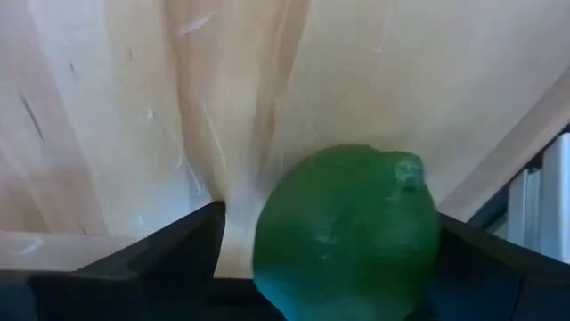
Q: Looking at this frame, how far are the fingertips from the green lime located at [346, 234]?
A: 0.035 m, roughly.
